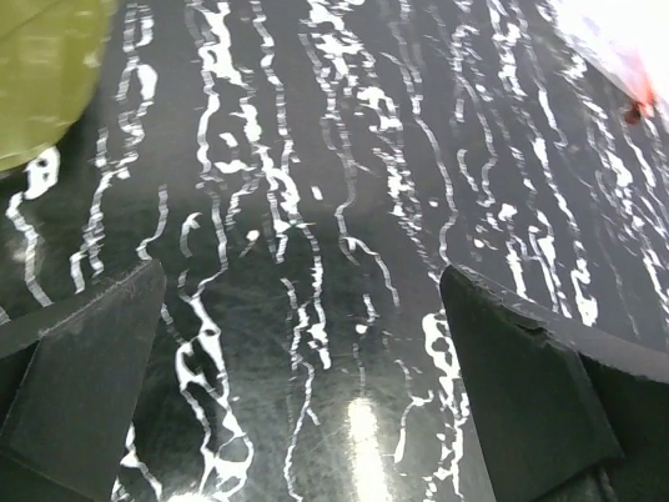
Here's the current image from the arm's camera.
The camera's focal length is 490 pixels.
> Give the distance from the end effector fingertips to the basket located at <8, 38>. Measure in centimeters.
12.9 centimeters.
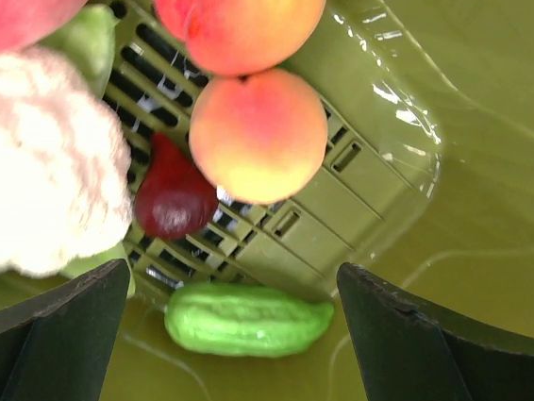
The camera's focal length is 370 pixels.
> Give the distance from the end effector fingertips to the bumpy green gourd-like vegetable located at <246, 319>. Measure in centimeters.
11.5 centimeters.
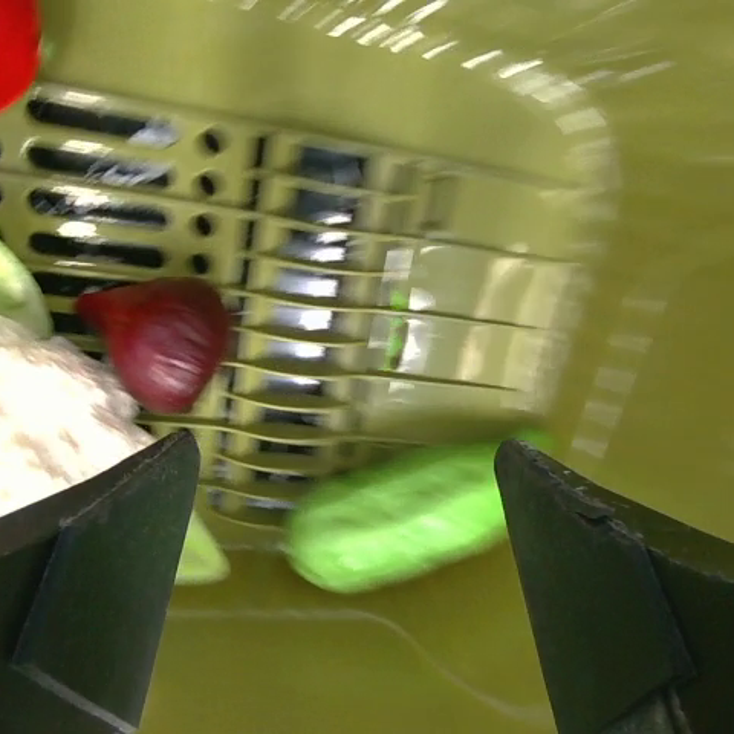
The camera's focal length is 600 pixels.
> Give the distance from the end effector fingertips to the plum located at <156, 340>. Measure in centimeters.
9.6 centimeters.
